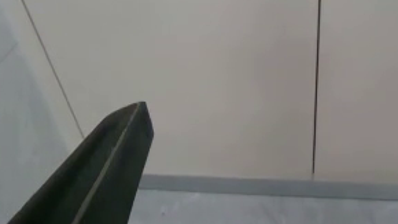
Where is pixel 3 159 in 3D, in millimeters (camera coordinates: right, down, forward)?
(-263, 68, 674)

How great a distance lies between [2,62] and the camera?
66.8 cm

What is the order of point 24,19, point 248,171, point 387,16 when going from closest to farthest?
point 387,16, point 24,19, point 248,171

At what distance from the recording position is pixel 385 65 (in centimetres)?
58.5

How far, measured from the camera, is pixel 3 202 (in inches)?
26.57

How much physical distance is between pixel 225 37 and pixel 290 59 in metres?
0.093

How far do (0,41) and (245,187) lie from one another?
48.7 centimetres

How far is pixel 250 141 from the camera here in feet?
2.415

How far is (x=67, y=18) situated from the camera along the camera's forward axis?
65.2cm

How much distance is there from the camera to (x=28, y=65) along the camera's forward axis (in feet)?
2.364

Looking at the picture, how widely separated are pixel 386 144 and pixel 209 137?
0.950ft

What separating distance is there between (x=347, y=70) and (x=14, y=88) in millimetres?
471

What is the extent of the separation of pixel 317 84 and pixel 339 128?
94mm

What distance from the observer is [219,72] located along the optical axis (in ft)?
2.159

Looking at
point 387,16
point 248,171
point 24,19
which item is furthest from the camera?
point 248,171

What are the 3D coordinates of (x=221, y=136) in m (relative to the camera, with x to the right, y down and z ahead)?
(0.040, 0.041, 0.742)

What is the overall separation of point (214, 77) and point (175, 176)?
31.0cm

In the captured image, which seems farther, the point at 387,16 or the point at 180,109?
the point at 180,109

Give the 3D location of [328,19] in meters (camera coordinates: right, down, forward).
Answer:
(0.167, -0.119, 0.562)

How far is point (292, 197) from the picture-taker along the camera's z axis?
0.886 metres

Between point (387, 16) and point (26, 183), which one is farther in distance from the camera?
point (26, 183)

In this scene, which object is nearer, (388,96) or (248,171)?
(388,96)

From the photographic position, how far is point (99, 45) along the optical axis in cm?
67.2
